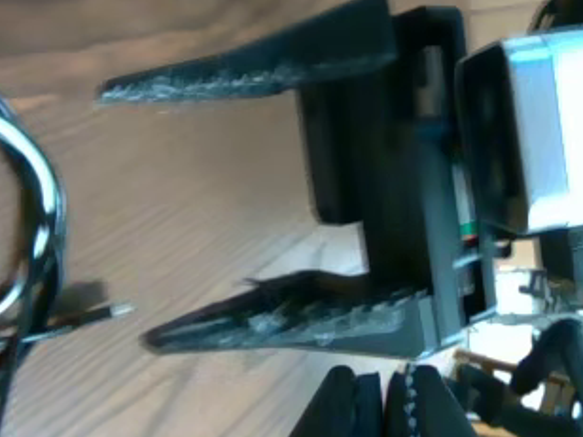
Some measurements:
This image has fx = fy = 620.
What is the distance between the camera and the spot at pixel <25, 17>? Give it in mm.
317 mm
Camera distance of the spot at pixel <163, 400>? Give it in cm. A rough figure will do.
39 cm
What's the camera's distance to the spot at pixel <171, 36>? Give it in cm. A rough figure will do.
39 cm
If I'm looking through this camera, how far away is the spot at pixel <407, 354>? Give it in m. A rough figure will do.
0.17 m
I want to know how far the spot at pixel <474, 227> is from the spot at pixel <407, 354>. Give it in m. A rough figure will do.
0.04 m
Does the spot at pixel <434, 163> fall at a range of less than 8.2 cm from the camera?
no
